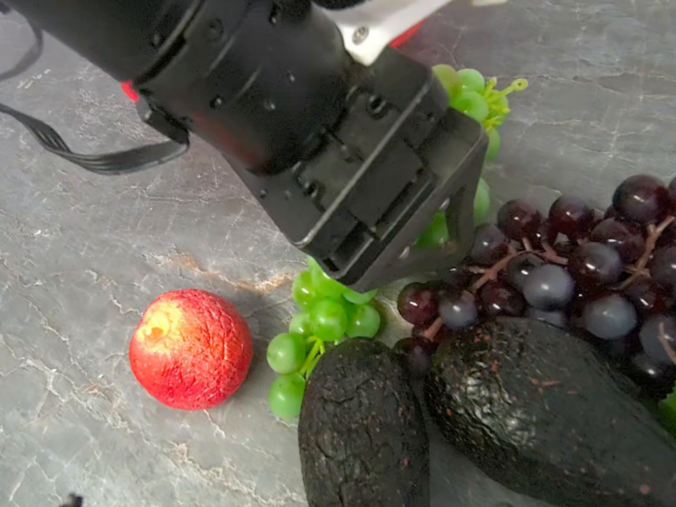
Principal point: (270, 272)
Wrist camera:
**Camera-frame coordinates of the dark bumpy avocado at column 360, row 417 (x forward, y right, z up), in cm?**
17.3, 3.0, -5.3

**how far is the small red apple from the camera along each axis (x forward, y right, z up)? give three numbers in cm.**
20.9, -4.1, -3.5

